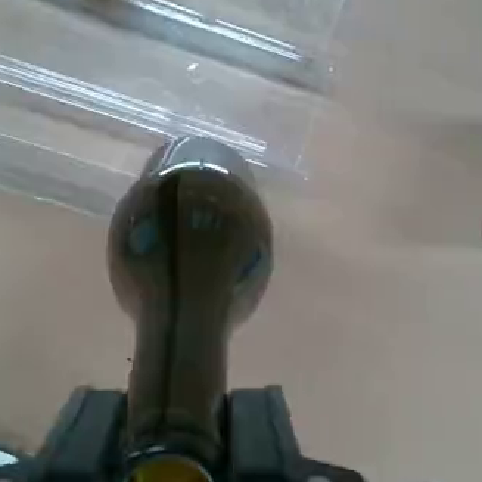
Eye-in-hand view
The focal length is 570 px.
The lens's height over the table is 54.7 centimeters.
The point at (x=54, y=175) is 0.0 centimeters above the table.
